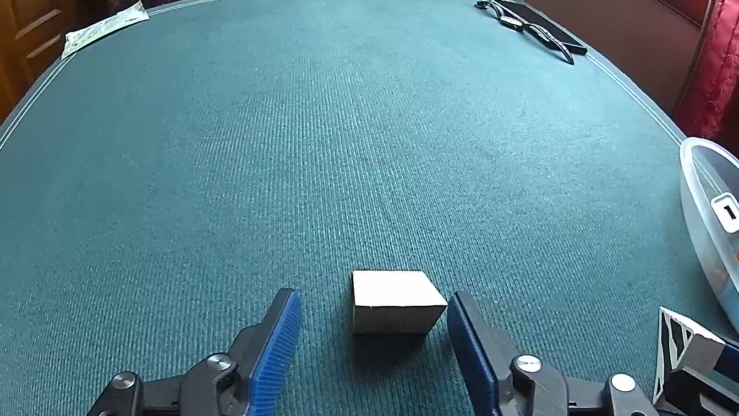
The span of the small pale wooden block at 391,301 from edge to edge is 0.03m.
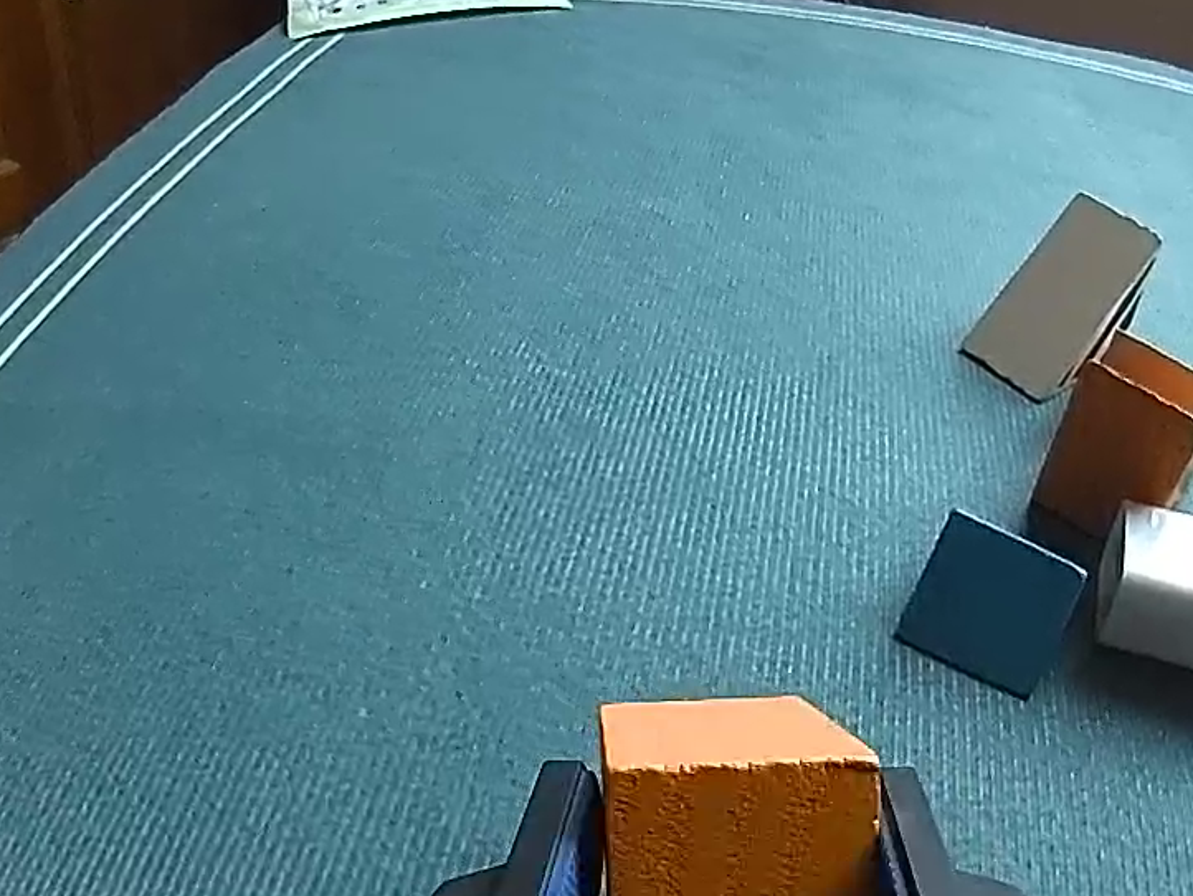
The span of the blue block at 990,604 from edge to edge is 0.03m.
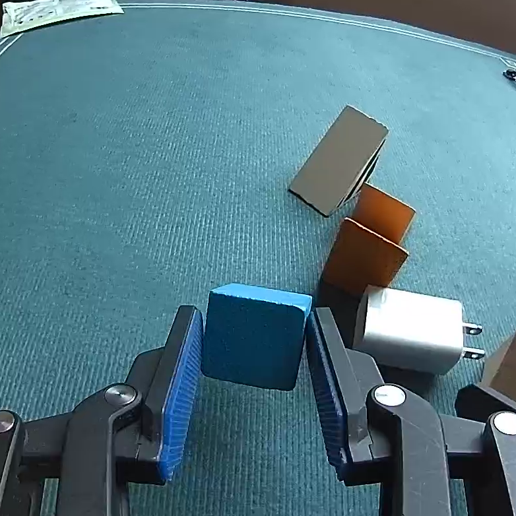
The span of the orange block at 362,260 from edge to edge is 0.03m.
